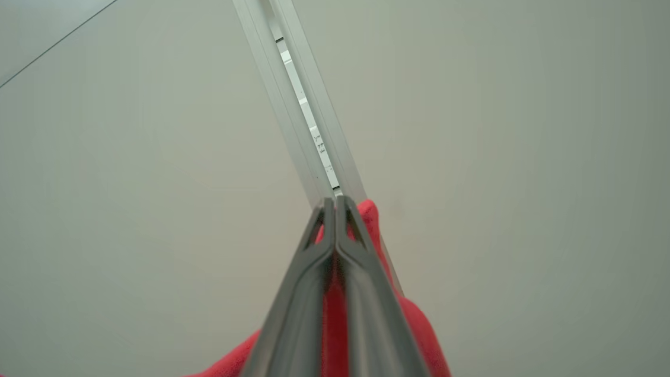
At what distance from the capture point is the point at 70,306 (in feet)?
1.711

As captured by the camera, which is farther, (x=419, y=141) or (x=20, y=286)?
(x=20, y=286)

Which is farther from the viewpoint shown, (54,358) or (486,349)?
(54,358)

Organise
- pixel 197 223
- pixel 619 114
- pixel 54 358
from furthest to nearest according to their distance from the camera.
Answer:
pixel 54 358 → pixel 197 223 → pixel 619 114

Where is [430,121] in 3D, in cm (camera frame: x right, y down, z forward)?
(13.1, -9.2, 40.3)

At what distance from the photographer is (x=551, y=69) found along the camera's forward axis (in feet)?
1.214

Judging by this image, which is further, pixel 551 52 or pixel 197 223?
pixel 197 223

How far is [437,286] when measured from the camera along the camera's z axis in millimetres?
412

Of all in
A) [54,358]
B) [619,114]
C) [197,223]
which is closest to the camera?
[619,114]

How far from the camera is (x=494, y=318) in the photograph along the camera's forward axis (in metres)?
0.399

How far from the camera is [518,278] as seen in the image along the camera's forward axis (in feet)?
1.281

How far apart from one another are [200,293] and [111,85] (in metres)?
0.388

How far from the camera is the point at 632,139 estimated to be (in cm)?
35.5

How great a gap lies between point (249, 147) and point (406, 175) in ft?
0.780

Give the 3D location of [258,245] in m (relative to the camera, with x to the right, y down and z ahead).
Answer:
(-0.117, 0.088, 0.449)

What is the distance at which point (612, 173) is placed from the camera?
36.2 centimetres

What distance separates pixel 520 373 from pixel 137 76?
729 millimetres

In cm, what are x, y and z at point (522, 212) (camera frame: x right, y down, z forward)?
(24.2, 3.1, 38.6)

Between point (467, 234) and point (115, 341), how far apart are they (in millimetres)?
619

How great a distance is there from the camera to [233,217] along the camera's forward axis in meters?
0.455

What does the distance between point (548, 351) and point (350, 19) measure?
52.5cm

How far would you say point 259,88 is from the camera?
0.440m

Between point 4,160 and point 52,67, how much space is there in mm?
221
